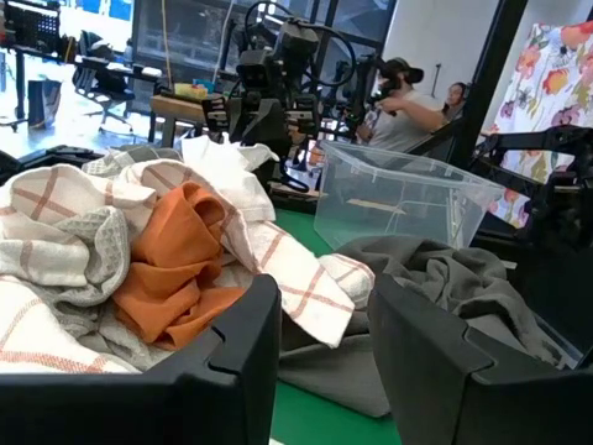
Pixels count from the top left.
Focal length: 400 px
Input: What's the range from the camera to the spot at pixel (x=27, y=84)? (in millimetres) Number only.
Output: 3409
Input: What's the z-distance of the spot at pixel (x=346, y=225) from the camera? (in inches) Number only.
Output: 26.7
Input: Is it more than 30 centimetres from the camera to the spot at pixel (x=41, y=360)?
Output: No.
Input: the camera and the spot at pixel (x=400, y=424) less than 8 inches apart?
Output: Yes.
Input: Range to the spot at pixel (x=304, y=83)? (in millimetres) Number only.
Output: 623
